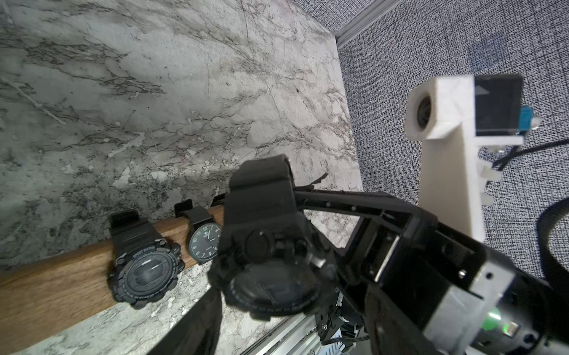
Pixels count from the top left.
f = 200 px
Prompt: Would the gripper have to move left or right to meet the black watch at column 149, row 264?
[a] right [b] left
Response: [b]

Prompt: How far do I need to slide sideways to line up with the bare wooden stand at column 56, row 291?
[a] 6.5 inches left [b] 6.5 inches right
Response: [a]

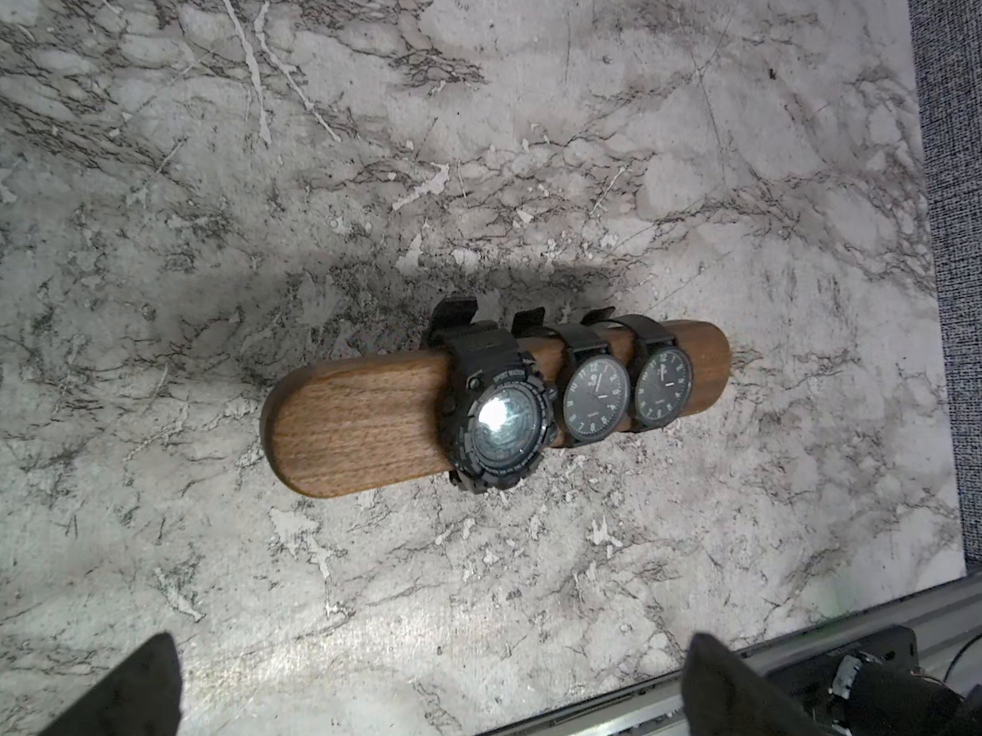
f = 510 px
Prompt: Would the gripper have to move left or right to meet the black watch at column 494, row 425?
[a] right [b] left
Response: [a]

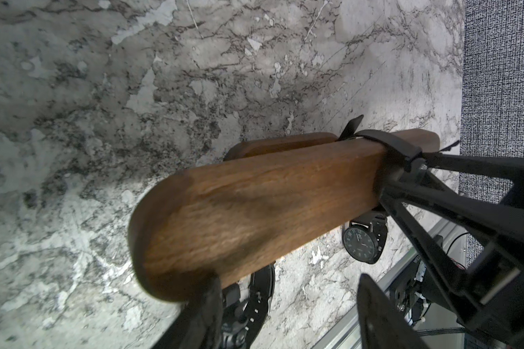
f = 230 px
Prompt: Would the gripper have to move left or right to meet the chunky black watch at column 366, row 233?
[a] left [b] right
Response: [b]

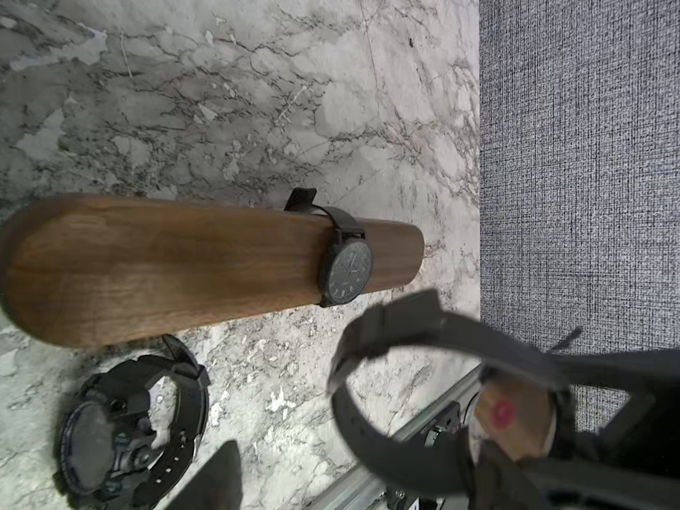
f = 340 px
Prompt: Would the gripper have to move left or right to meet the black watch at column 115, row 477?
[a] left [b] right
Response: [a]

